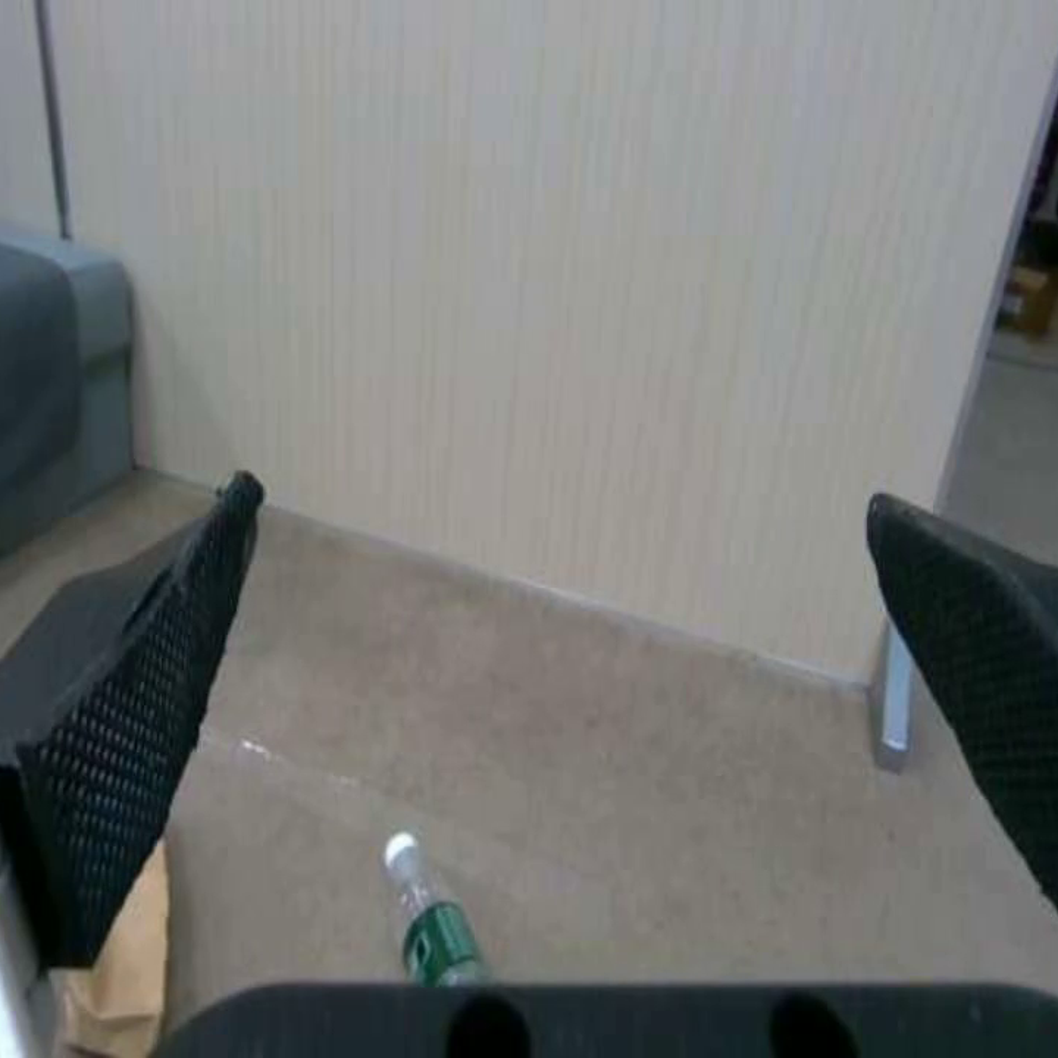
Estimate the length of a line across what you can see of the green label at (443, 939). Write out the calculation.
Actual span ≈ 5.5 cm
Edge pixels: (404, 959), (469, 927)
Span in the image = √((469 − 404)² + (959 − 927)²) = 72 px
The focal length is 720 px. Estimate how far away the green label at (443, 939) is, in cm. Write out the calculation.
Depth = focal length × actual span / span in the image = 720 × 5.5 / 72 = 55.0 cm
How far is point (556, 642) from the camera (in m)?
1.015
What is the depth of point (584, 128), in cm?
91.7
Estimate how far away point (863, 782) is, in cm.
86.7
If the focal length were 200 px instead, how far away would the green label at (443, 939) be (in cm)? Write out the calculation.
Depth = focal length × actual span / span in the image = 200 × 5.5 / 72 = 15.3 cm
